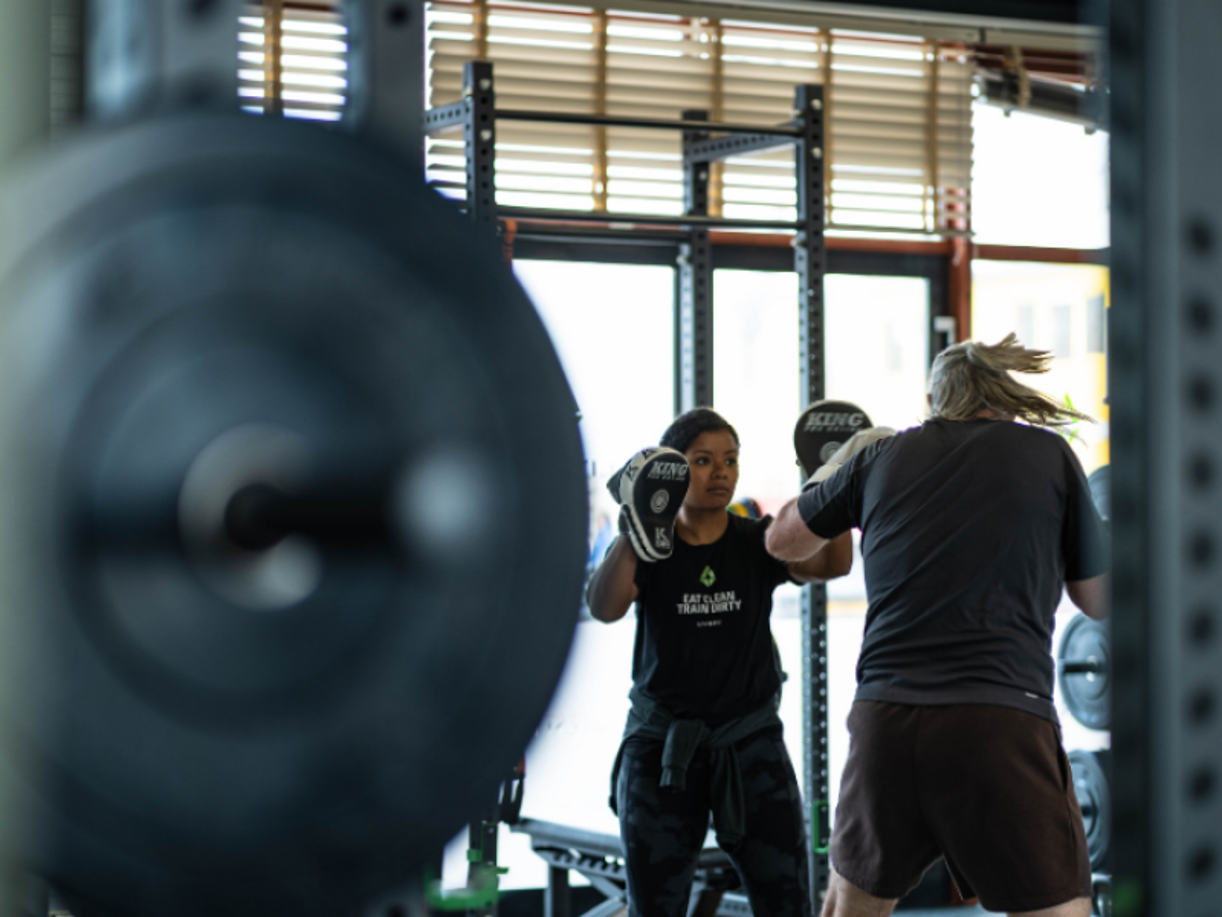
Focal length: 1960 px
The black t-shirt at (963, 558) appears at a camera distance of 4.8 m.
